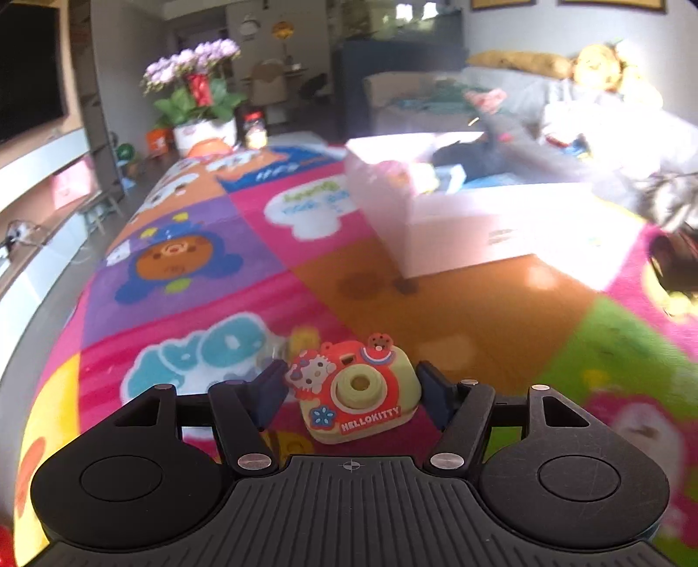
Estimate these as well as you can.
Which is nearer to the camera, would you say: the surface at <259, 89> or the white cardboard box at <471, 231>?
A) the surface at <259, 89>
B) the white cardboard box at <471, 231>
B
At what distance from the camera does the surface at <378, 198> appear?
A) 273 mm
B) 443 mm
A
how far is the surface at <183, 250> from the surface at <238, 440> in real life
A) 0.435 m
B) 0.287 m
B
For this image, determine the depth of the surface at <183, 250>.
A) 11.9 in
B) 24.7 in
A
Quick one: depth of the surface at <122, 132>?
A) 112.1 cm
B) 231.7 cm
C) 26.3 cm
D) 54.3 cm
B
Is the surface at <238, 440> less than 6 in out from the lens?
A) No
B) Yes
B
